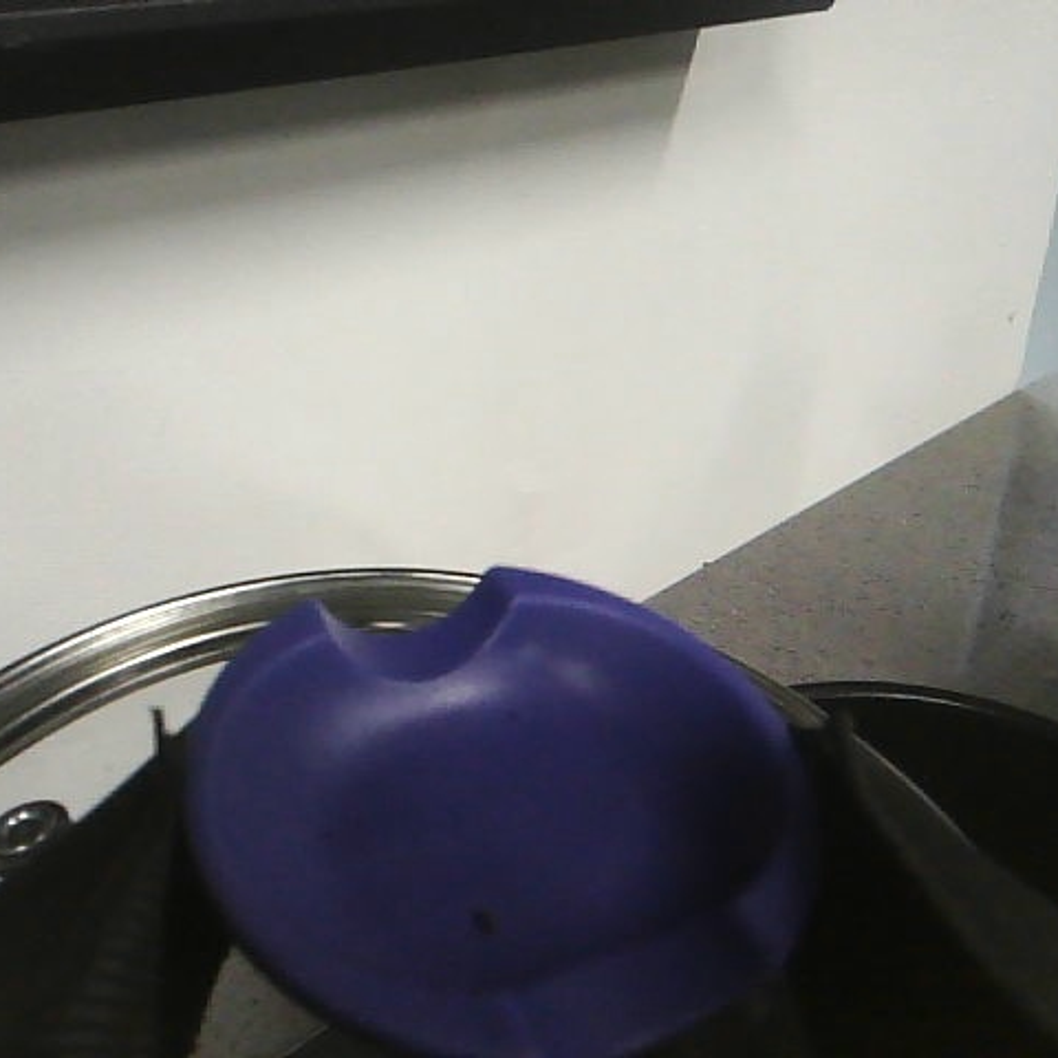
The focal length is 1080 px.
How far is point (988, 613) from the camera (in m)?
0.58
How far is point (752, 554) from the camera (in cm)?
63.2
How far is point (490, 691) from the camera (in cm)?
10.9
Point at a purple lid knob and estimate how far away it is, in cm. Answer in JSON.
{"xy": [510, 827], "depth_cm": 10.1}
